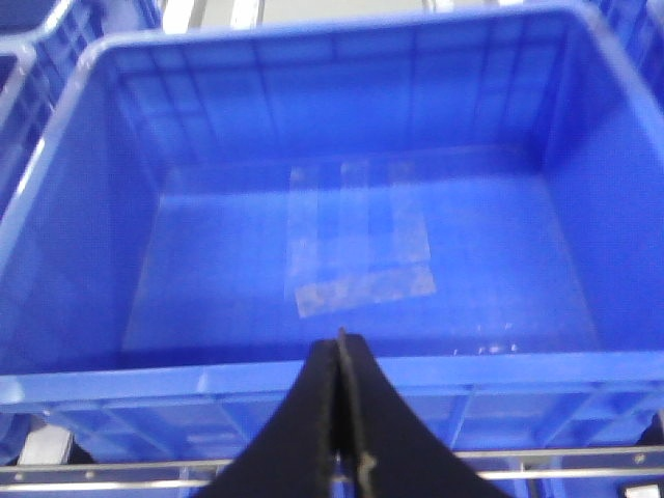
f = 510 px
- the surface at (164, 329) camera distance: 18 in
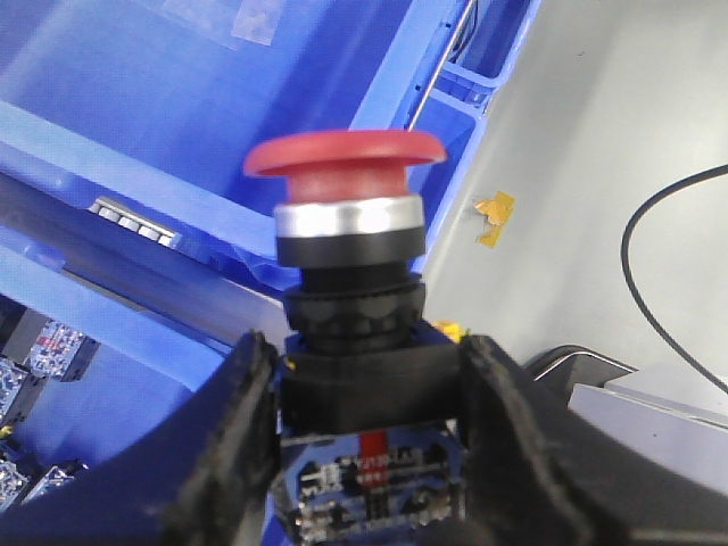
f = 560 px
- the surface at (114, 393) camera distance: 14 in
